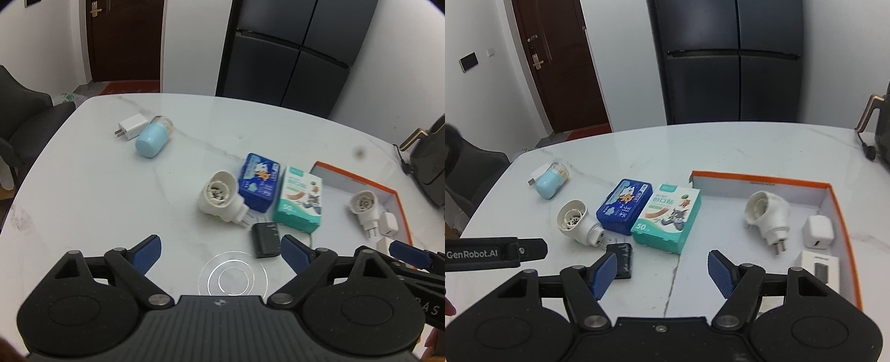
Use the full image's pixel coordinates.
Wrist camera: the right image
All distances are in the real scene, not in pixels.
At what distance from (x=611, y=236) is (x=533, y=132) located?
2343mm

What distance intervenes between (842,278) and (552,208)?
492mm

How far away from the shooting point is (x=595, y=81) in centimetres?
202.2

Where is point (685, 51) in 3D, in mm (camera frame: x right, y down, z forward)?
(102, -719, 1112)

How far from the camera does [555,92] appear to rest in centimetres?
208.9

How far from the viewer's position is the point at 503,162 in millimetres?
1166

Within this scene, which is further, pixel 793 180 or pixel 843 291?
pixel 793 180

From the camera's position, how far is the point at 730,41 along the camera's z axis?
104.3cm

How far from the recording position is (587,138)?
603 millimetres

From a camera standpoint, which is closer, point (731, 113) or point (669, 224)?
point (669, 224)

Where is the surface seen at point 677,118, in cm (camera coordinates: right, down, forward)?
(6.5, -39.3, 137.9)

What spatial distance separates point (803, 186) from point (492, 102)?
224.7 cm

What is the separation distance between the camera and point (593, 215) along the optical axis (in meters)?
0.373

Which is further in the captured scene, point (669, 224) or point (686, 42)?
point (686, 42)

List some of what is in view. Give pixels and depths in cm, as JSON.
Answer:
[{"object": "rounded white plug", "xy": [578, 222], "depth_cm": 29.3}, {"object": "orange-rimmed tray", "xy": [726, 226], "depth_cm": 31.9}]

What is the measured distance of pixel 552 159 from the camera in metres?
0.550

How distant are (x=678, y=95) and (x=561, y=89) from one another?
1492 mm

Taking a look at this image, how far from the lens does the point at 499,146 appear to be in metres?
1.602
